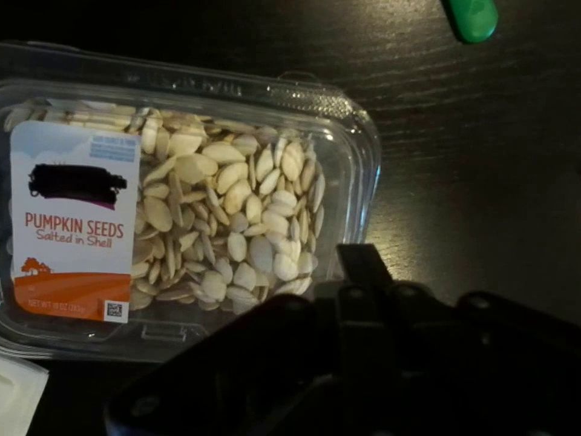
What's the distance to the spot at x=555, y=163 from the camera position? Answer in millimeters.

About 295 millimeters.

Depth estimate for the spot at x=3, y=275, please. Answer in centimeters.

About 19.9 centimeters.

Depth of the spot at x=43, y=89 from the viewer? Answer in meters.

About 0.183 meters.

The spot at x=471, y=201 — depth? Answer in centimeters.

About 29.6 centimeters.

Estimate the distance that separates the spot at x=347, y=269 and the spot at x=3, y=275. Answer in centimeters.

About 15.9 centimeters.

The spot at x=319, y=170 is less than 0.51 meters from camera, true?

Yes.

